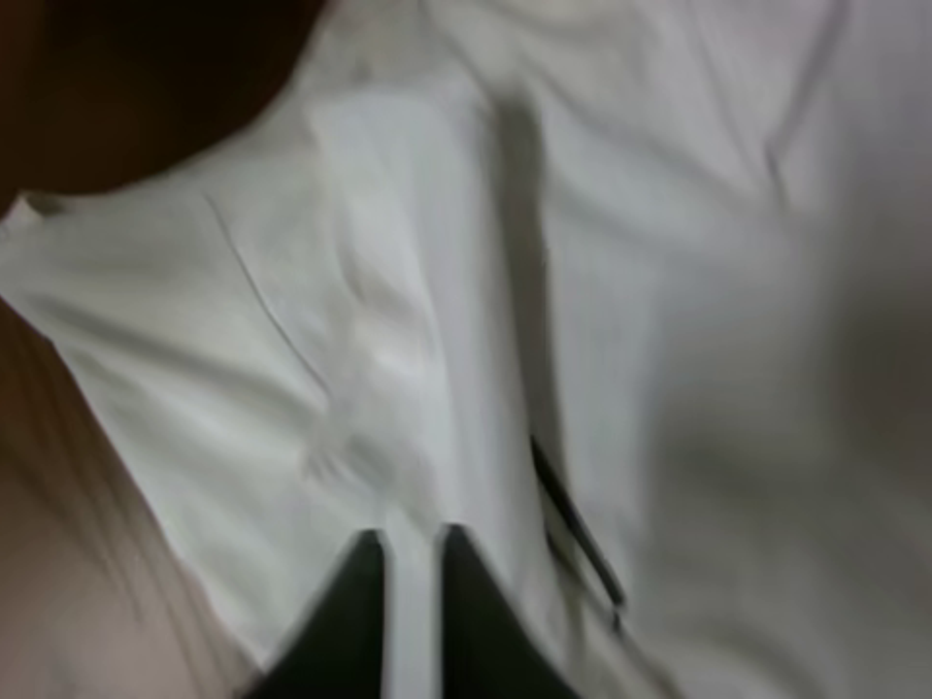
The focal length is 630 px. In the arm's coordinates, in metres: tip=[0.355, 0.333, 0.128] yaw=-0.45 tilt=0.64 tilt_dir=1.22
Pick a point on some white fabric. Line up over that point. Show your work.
White fabric: pixel (734, 171)
Where the gripper would land: (440, 523)
Gap right in the image ≈ 0.115 m
Gap up in the image ≈ 0.132 m
Image right, in the arm's axes = (cos(yaw), sin(yaw)) = (cos(-0.45), sin(-0.45)) = (0.900, -0.435)
Image up, in the arm's axes = (-sin(yaw), cos(yaw)) = (0.435, 0.900)
Move = gap right * image right + gap up * image up = 0.115 * (0.900, -0.435) + 0.132 * (0.435, 0.900) = (0.161, 0.069) m
New position = tip + move = (0.355, 0.333) + (0.161, 0.069) = (0.516, 0.402) m
Length of the move = sqrt(0.161^2 + 0.069^2) = 0.175 m
Already lined up (within 0.02 m)? 0.175 >= 0.02, so no
